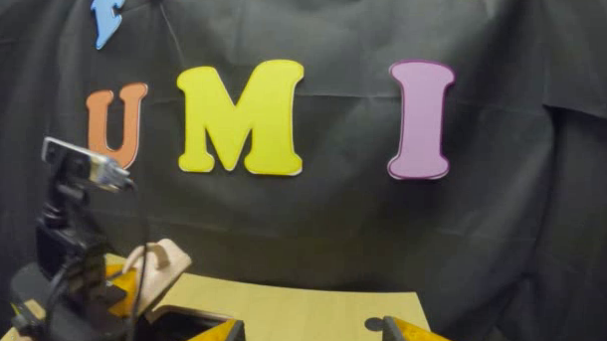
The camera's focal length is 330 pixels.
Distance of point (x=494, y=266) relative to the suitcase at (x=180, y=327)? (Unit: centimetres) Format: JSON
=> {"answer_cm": 87.9}
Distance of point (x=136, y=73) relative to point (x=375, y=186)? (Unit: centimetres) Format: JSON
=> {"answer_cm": 81.9}
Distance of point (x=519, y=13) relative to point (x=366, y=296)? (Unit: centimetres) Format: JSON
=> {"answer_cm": 105.1}
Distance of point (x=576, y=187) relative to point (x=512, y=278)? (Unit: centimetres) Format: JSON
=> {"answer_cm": 37.7}
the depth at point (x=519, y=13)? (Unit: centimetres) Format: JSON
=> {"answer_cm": 63.0}
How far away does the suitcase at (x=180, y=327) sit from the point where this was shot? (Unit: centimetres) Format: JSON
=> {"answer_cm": 61.7}
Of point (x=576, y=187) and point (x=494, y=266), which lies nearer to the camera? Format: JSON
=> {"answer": "point (x=576, y=187)"}
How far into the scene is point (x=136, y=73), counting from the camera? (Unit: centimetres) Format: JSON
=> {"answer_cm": 84.4}
